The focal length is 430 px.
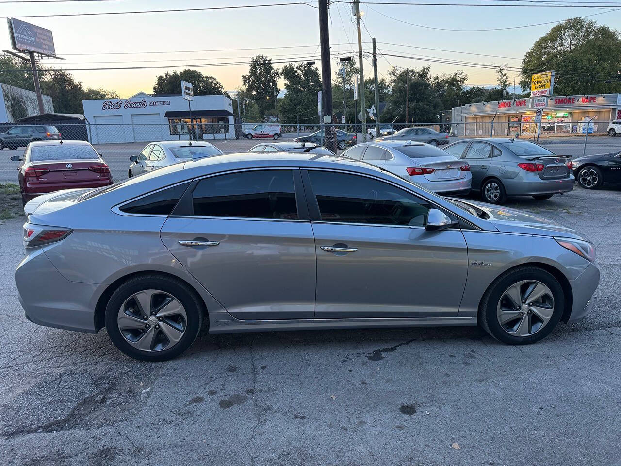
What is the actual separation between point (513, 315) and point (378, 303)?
47.0 inches

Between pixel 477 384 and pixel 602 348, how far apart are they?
136cm

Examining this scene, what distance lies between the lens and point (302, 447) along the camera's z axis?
259cm

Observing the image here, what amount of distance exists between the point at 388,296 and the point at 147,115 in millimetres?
51562

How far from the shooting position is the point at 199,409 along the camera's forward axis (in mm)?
2943

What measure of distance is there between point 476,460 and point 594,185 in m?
12.2

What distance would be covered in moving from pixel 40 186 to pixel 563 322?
9103 mm

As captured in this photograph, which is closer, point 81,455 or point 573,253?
point 81,455

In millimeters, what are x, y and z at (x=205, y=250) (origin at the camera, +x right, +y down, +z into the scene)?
(-805, 133, 3344)

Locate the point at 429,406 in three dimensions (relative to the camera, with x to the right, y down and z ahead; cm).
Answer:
(81, 118, 296)

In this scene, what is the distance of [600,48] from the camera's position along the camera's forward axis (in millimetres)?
65125

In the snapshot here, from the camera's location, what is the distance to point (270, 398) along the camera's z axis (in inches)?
120

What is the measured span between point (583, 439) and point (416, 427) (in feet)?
3.25

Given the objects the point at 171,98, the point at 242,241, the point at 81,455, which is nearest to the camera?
the point at 81,455

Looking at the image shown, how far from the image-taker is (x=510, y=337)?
374 centimetres

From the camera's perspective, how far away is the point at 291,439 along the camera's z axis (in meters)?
2.66

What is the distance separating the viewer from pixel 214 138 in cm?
3594

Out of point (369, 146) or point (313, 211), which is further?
point (369, 146)

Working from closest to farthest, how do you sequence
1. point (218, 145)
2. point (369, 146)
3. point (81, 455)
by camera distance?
point (81, 455) → point (369, 146) → point (218, 145)

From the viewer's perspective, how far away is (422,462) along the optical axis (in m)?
2.46

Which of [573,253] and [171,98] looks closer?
[573,253]

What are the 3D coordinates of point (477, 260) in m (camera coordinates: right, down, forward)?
(1.37, 0.23, 3.57)

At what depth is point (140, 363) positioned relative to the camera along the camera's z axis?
352 cm
